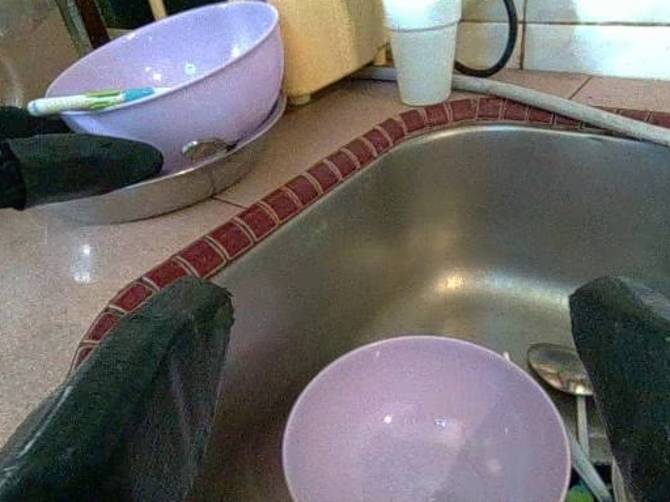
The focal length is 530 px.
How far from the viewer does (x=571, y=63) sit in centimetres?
39.3

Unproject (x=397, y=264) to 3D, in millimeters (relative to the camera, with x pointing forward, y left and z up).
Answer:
(370, -44, -10)

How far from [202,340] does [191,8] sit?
0.36 m

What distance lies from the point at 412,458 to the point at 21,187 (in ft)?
0.73

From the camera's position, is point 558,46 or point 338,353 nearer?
point 338,353

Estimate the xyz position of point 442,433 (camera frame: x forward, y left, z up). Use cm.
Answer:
(28.0, -5.9, -10.0)

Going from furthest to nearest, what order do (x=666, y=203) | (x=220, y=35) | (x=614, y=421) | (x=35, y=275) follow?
(x=220, y=35)
(x=666, y=203)
(x=35, y=275)
(x=614, y=421)

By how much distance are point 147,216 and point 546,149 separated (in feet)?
0.83

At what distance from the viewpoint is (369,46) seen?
0.41 m

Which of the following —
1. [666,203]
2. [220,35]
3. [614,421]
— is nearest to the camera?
[614,421]

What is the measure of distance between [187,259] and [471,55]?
0.29 m

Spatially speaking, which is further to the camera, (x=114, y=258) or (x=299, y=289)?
(x=299, y=289)

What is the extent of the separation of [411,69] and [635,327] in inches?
12.60

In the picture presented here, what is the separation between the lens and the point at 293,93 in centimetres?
37.3

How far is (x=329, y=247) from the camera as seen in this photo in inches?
12.69

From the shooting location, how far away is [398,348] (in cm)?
31.6

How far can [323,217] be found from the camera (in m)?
0.32

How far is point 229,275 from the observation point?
0.875 ft

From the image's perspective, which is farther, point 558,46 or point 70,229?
point 558,46

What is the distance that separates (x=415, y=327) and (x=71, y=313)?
21.9 cm

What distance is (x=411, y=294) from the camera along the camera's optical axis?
1.230 feet

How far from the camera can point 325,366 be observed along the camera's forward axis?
32.7 cm

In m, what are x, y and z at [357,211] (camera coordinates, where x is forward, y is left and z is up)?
(0.338, -0.015, 0.026)
